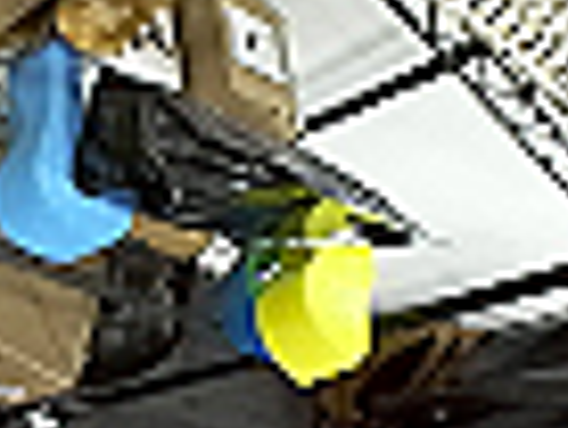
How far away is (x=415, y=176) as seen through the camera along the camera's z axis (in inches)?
48.22

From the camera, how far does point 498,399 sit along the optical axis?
1.594m

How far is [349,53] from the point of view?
3.118ft

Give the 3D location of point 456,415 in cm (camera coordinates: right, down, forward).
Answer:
(39.2, 45.8, 165.4)

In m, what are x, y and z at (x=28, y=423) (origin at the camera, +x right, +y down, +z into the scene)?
(-0.419, 0.345, 1.178)

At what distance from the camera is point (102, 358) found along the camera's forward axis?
1.056 meters

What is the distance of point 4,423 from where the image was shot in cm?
118.6

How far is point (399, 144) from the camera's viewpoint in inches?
45.52

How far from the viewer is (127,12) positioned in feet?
1.974

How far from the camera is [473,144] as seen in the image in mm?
1150

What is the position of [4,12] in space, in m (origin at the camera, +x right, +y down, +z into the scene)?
(-0.225, -0.162, 0.599)

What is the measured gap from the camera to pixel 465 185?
1243 millimetres
